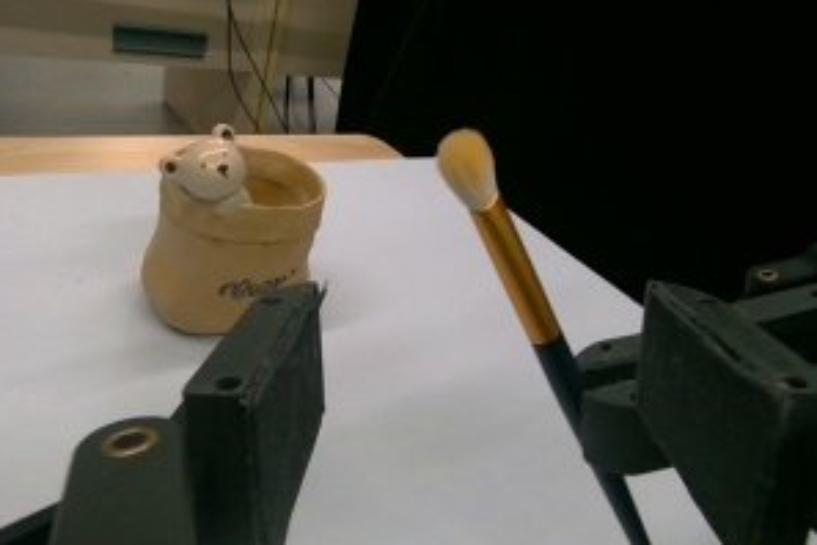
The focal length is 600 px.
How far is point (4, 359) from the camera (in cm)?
25.6
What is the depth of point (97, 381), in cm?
26.2
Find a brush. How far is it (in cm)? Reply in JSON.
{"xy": [518, 284], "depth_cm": 12.2}
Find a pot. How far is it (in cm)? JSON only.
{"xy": [229, 251], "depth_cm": 27.6}
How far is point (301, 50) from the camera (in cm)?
157.3
